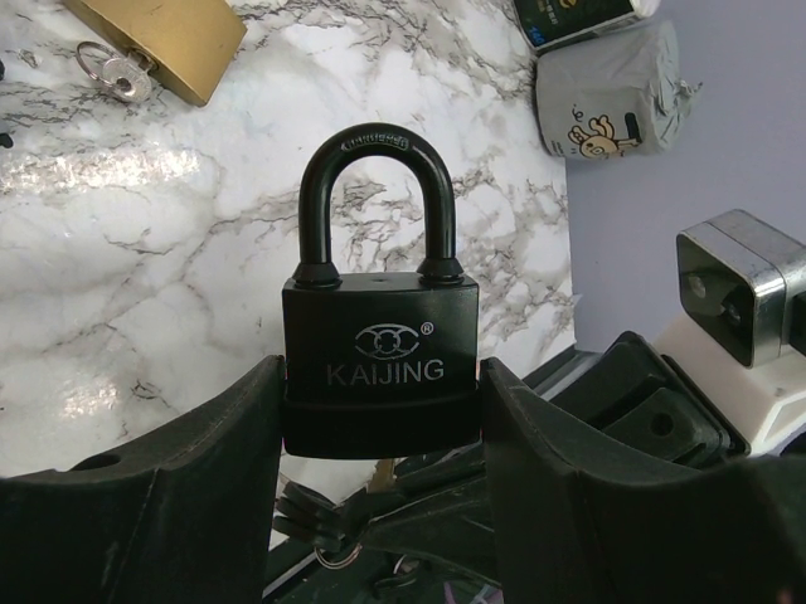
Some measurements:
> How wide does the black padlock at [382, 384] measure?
Maybe 5.1 centimeters.
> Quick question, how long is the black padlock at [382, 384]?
Around 8.8 centimeters long.
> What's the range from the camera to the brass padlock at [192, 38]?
Approximately 23.2 centimeters.
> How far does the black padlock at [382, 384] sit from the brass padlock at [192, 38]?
It's about 20.3 centimeters.
